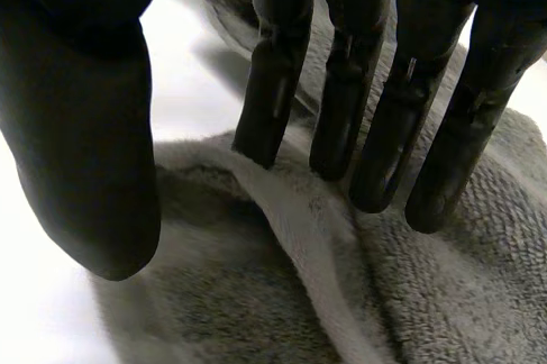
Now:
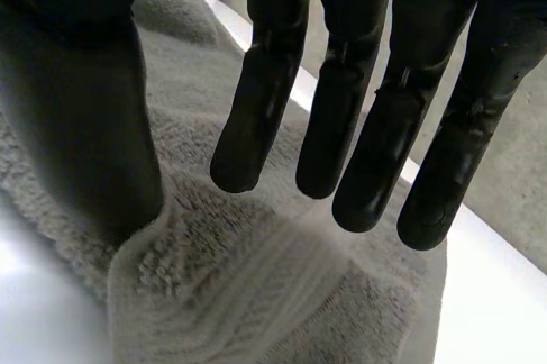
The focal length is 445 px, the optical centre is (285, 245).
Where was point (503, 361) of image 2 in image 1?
out of view
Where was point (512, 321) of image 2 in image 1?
out of view
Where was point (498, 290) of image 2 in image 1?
out of view
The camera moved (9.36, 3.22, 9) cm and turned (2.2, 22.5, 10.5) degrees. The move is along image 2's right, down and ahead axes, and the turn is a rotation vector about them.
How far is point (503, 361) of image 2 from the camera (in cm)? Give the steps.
Same point in image 1: out of view, so can't triangulate
Depth by eye ~ 30.3 cm
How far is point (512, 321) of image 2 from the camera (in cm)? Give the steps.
Same point in image 1: out of view, so can't triangulate
Depth by eye ~ 36.5 cm
